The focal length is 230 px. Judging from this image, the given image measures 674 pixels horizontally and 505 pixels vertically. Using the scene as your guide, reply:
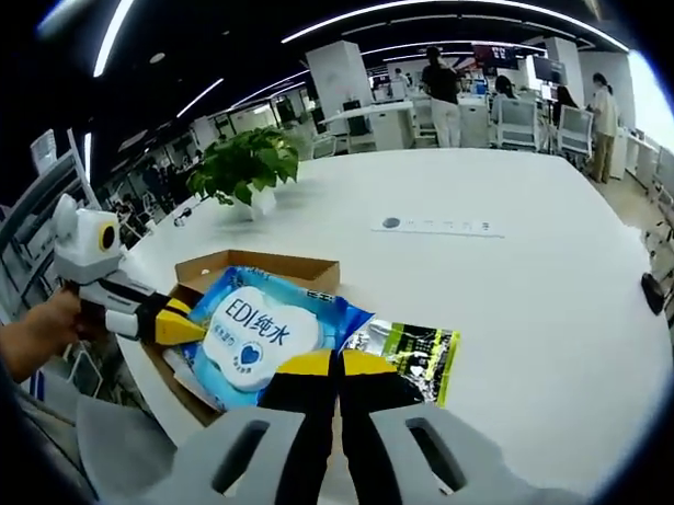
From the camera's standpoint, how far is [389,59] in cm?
442.8

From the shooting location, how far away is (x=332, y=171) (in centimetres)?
90.0

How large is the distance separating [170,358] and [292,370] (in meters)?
0.399

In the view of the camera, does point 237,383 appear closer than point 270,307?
Yes

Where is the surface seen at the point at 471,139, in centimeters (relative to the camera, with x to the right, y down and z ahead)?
(160.2, -133.2, 216.8)

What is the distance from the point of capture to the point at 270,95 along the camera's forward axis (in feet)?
16.250

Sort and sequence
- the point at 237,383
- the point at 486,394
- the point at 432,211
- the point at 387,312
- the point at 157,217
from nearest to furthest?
the point at 237,383 < the point at 486,394 < the point at 387,312 < the point at 432,211 < the point at 157,217

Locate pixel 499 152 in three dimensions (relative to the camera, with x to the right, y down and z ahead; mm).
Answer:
(635, -387, 679)

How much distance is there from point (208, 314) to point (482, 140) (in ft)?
9.865

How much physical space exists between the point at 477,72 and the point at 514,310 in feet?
20.291

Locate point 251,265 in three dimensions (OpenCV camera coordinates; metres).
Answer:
(-0.186, 0.029, 0.479)

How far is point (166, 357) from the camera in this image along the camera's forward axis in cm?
31.6

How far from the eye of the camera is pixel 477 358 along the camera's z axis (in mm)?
231

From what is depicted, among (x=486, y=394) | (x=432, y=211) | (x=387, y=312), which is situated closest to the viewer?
(x=486, y=394)

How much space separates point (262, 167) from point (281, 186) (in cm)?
32.0

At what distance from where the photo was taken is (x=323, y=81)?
4.389 metres

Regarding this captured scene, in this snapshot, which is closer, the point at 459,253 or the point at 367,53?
the point at 459,253

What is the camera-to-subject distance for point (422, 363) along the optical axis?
0.253 meters

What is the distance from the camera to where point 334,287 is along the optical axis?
40.1cm

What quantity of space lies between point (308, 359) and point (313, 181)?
0.835 meters

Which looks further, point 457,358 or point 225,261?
point 225,261

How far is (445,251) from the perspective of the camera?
15.48 inches

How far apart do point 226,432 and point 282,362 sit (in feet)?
0.269
